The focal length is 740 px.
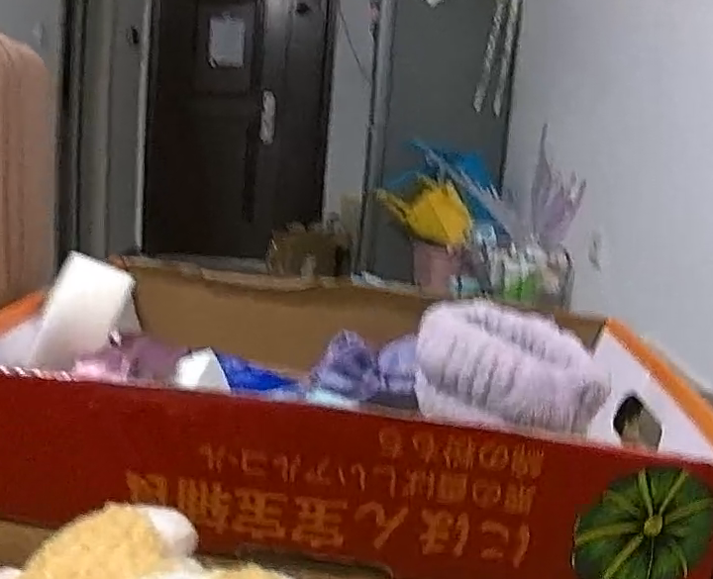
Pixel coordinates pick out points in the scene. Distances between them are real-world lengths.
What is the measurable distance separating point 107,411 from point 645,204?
155.3cm

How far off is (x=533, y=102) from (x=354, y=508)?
258.7cm

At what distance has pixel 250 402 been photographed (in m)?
0.25

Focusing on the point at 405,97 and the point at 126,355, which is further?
the point at 405,97

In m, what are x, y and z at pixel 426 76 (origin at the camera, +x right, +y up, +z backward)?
(0.300, 0.890, -2.966)

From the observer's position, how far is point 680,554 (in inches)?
10.06

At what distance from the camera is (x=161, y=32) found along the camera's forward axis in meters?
4.59

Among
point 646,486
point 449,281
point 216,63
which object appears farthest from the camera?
point 216,63

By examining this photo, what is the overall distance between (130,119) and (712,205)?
12.739 feet

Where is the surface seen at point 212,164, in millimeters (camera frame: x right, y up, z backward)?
(-921, 846, -4790)

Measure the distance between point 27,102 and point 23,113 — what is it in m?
0.01

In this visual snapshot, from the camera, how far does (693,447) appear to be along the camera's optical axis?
298 millimetres

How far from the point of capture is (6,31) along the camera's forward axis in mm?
2624

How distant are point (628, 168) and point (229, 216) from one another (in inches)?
138.28

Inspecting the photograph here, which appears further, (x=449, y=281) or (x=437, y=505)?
(x=449, y=281)

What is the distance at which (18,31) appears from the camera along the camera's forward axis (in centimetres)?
273.6

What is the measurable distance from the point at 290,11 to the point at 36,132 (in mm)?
4418

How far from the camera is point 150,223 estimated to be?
4.86 m

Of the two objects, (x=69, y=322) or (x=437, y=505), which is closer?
(x=437, y=505)

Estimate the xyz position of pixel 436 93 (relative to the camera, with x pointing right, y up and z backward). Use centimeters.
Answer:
(33.8, 82.2, -298.2)

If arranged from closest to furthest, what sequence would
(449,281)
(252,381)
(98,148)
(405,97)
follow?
(252,381)
(449,281)
(405,97)
(98,148)

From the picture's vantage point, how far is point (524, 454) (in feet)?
0.82

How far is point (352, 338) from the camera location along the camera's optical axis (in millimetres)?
392
